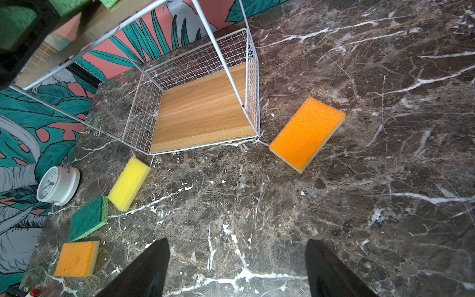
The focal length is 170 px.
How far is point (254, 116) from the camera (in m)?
0.325
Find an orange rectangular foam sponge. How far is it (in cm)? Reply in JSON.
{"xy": [315, 121], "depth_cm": 28.6}
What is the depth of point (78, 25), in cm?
18.5
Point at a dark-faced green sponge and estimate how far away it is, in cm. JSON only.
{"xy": [89, 218], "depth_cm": 43.2}
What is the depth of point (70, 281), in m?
0.410
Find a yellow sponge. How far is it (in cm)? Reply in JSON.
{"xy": [126, 188], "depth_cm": 41.4}
